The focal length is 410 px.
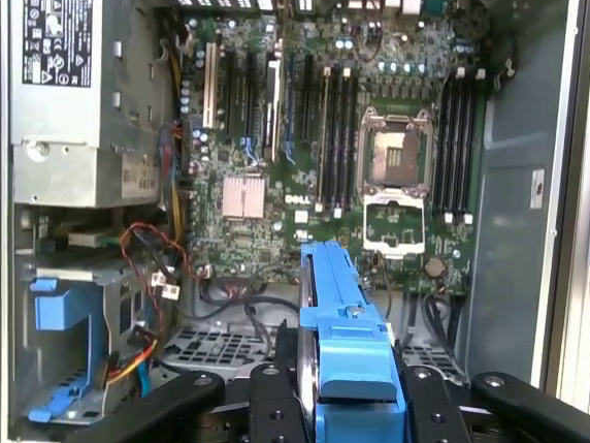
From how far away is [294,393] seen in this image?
102 mm

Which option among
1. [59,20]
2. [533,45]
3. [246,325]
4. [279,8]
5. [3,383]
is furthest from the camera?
[246,325]

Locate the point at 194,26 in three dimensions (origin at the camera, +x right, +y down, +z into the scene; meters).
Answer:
(-0.107, -0.208, 0.434)

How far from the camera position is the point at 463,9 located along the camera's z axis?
16.05 inches

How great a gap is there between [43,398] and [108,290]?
120mm

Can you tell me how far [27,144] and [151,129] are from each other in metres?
0.111

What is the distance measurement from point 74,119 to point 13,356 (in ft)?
0.634

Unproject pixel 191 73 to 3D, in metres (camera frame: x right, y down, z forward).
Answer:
(-0.111, -0.158, 0.437)

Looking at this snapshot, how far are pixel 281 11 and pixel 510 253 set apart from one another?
31.7 centimetres

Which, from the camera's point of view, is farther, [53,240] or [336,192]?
[336,192]

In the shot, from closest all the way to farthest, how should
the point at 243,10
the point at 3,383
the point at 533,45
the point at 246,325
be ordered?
the point at 3,383, the point at 533,45, the point at 243,10, the point at 246,325

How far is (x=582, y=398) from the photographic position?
18.63 inches

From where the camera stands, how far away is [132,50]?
34.2 cm

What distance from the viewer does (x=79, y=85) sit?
296mm

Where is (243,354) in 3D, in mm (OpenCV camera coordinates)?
(-51, 134, 411)

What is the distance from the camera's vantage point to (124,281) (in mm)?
349

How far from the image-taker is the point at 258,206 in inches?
17.32

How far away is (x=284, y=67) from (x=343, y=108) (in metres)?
0.084

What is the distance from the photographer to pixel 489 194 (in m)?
0.417

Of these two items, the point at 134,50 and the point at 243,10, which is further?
the point at 243,10

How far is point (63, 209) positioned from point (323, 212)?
0.247 m

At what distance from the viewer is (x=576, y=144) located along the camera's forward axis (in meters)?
0.293

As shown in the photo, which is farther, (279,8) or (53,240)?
(279,8)
